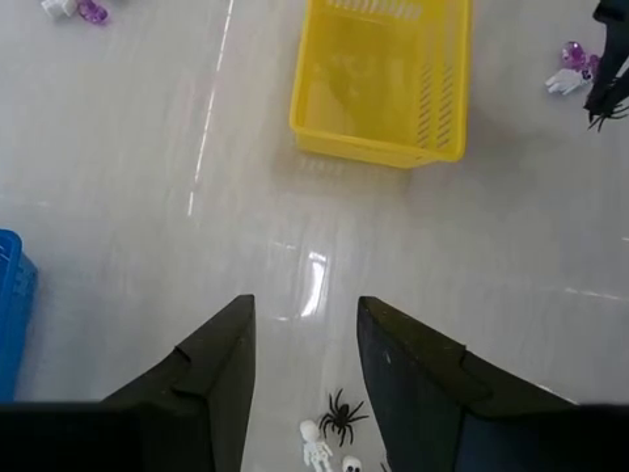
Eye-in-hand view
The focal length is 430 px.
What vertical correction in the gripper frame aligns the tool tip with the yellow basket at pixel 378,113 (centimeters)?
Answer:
4 up
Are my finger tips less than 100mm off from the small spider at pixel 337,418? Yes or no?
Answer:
No.
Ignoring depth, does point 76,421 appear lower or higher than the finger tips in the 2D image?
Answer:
Lower.
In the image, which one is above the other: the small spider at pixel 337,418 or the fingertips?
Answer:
The fingertips.
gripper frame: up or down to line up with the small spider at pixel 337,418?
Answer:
down
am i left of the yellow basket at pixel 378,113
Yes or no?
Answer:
Yes.
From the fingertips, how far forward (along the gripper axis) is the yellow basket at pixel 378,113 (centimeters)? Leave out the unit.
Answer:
25
